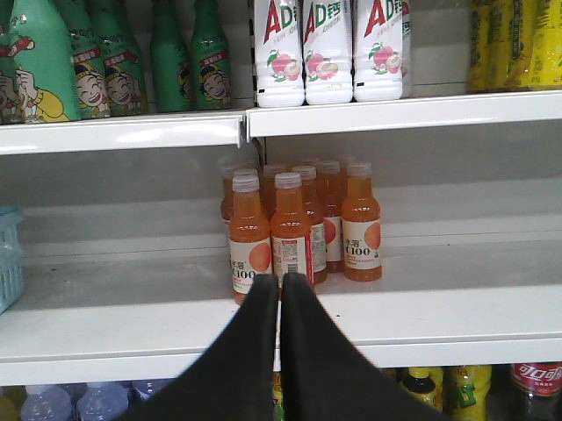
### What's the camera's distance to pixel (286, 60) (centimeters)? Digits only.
54.9

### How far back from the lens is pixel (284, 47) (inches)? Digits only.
21.6

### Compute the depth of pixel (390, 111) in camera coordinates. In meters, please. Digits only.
0.473

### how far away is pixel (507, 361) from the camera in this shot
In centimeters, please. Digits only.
54.6

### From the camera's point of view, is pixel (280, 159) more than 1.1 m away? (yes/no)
no

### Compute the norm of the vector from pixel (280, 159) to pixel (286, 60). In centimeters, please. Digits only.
31.5

